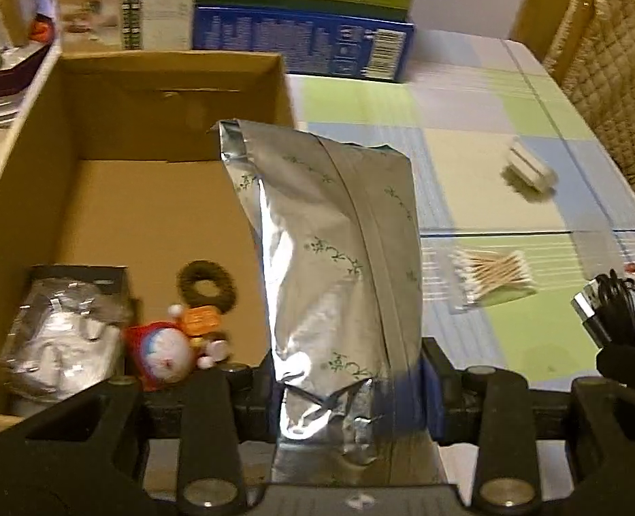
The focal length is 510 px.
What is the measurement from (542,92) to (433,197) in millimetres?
362

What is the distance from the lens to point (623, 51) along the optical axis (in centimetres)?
78.5

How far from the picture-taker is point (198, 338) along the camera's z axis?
361 millimetres

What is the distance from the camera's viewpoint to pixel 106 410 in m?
0.083

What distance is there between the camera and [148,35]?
23.07 inches

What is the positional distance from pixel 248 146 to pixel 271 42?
1.752 ft

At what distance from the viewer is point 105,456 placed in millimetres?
68

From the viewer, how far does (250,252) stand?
453mm

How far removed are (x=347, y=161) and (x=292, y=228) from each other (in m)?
0.031

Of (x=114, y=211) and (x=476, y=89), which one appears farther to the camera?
(x=476, y=89)

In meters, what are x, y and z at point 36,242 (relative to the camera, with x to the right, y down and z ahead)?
(-0.228, -0.009, 0.367)

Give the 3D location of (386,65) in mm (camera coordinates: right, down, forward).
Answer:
(91, -258, 646)

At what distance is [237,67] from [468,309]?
1.005 ft

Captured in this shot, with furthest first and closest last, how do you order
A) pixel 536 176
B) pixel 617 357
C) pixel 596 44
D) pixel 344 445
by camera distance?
pixel 596 44
pixel 536 176
pixel 617 357
pixel 344 445

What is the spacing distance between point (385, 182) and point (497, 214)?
0.434m

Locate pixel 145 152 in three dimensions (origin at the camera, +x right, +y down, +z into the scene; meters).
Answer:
(-0.179, -0.106, 0.497)

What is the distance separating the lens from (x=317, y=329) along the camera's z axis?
4.64 inches

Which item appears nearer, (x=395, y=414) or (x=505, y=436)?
(x=505, y=436)

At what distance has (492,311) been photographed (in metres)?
0.455

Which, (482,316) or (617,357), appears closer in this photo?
(617,357)

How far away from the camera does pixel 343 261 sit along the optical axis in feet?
0.412

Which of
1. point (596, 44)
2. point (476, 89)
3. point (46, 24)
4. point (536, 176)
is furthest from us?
point (46, 24)

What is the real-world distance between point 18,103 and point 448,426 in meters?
1.222
